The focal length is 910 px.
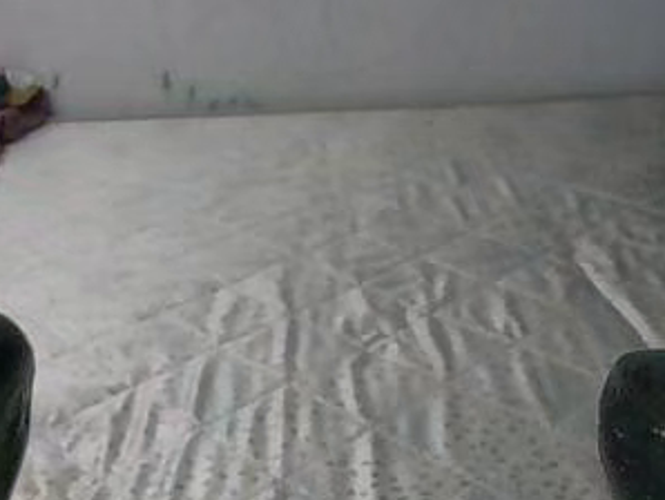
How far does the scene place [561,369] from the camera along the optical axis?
809 millimetres

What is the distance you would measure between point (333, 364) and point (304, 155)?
0.544 m

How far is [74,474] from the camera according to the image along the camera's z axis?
0.681 metres

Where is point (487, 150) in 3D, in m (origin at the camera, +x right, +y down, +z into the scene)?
(0.212, -0.135, 1.295)

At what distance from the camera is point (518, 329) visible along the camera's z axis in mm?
869

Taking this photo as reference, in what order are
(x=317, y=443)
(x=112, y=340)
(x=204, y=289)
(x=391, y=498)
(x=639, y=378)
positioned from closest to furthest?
1. (x=639, y=378)
2. (x=391, y=498)
3. (x=317, y=443)
4. (x=112, y=340)
5. (x=204, y=289)

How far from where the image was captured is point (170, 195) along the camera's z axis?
1.193m

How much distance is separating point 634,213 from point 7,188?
2.660ft

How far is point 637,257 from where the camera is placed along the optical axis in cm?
99.7

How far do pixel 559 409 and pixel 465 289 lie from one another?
0.707 feet

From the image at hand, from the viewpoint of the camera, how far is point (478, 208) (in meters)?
1.124

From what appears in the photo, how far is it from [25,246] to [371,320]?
441 mm

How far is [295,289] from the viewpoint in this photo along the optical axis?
3.114ft

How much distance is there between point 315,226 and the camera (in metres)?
1.090

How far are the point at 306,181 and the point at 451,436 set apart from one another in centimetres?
56.5

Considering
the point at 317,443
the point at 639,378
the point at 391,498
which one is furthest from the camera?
the point at 317,443

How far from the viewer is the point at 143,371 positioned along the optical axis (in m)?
0.811

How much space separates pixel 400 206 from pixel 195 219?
25.3 cm

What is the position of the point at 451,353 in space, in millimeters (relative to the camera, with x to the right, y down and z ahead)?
(107, 95, 833)

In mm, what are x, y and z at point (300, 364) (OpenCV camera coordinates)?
(-30, 104, 820)

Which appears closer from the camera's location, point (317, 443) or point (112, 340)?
point (317, 443)

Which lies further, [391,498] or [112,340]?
[112,340]
